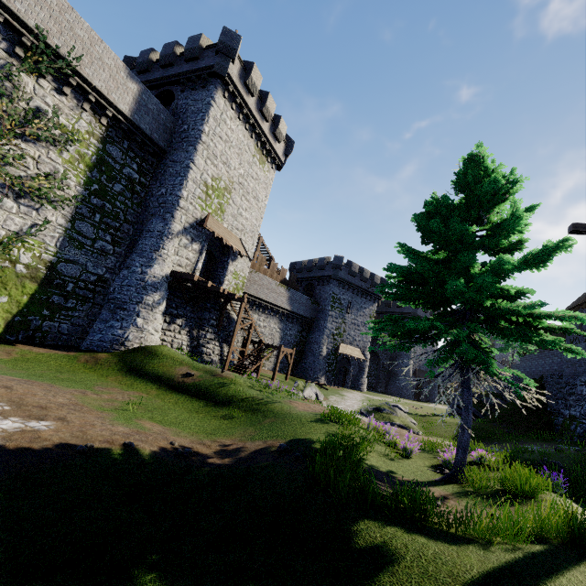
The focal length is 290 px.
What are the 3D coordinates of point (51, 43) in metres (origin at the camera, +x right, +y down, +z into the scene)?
(-11.41, -11.80, 13.86)

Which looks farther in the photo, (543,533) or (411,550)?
(543,533)

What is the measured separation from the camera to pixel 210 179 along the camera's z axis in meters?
21.0

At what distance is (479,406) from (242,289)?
2743 cm

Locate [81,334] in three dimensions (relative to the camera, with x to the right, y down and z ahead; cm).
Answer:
(-1248, 246, 1733)

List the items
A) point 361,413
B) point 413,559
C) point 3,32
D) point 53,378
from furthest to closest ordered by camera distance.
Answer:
point 361,413, point 3,32, point 53,378, point 413,559

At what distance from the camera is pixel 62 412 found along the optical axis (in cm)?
791

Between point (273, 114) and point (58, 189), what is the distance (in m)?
17.8

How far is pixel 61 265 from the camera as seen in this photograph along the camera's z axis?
15914 millimetres

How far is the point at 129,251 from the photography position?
1902 cm

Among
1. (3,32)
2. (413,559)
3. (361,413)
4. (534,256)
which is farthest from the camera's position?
(361,413)

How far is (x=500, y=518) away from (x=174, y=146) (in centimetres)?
2368

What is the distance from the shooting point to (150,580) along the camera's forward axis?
3637 mm

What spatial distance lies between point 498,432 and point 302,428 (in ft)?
53.0

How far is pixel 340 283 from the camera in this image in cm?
4022

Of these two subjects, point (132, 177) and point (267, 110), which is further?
point (267, 110)

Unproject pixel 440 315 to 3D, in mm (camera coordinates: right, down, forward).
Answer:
(5343, 810, 10586)

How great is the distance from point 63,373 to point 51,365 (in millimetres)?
990

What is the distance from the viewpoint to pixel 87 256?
17031 millimetres

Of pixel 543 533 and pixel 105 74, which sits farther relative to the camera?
pixel 105 74

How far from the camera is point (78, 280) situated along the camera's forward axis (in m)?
16.8

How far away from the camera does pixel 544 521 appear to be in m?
4.81

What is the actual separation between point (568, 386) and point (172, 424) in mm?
23552
